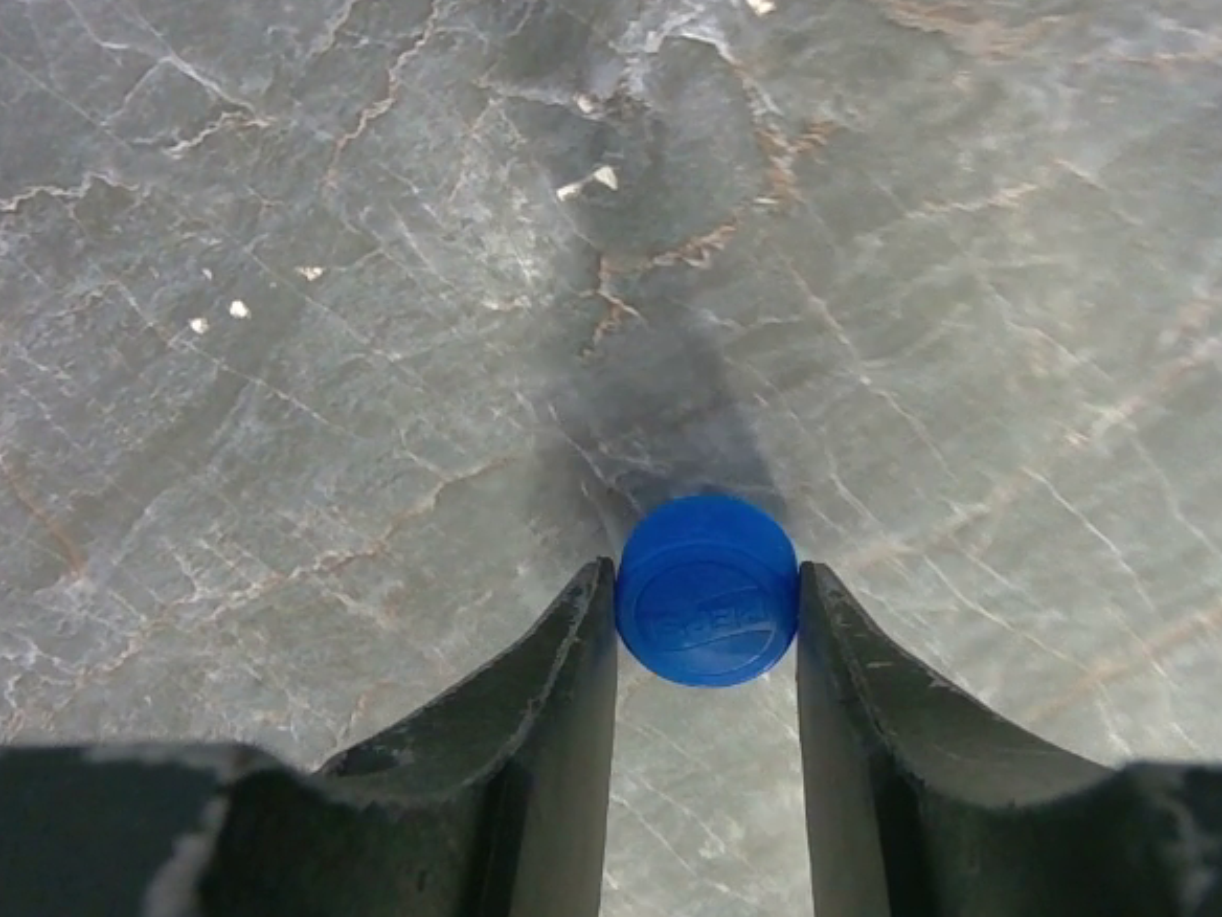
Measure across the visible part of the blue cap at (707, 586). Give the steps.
Physical size ≈ 3.1 cm
Endpoints: (707, 497), (707, 685)
Apparent size = 685 - 497 = 188 px
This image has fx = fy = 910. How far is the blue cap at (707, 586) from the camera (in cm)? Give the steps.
Distance from the camera = focal length * physical size / apparent size = 910 * 3.1 / 188 = 15.0 cm
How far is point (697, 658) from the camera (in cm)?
14.5
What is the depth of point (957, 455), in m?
0.152
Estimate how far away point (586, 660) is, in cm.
10.7
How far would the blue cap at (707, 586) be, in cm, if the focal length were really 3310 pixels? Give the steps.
Distance from the camera = focal length * physical size / apparent size = 3310 * 3.1 / 188 = 54.6 cm
